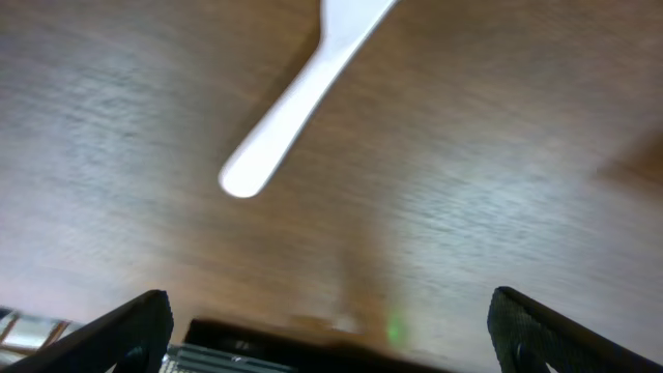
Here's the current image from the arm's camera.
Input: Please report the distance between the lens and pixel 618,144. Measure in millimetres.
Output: 154
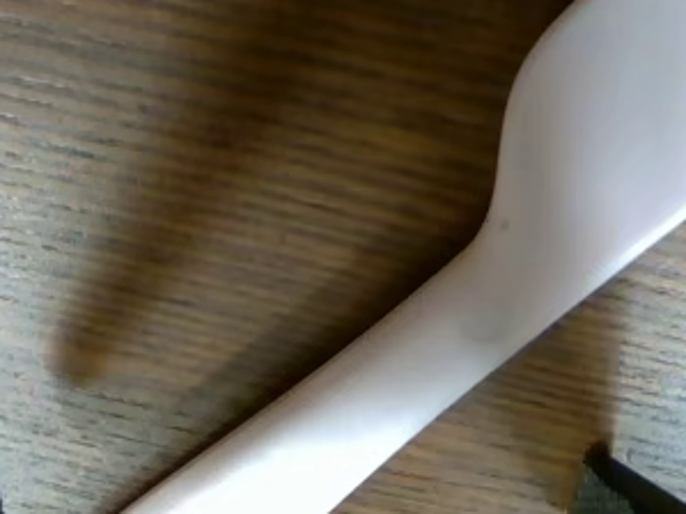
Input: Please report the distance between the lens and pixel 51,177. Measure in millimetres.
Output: 80
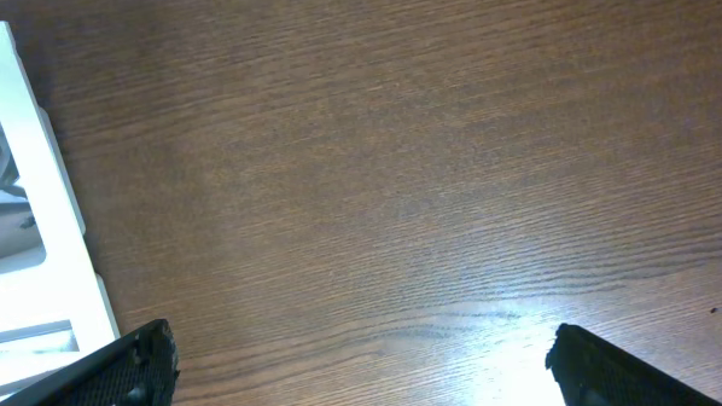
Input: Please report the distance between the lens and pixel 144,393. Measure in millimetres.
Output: 83
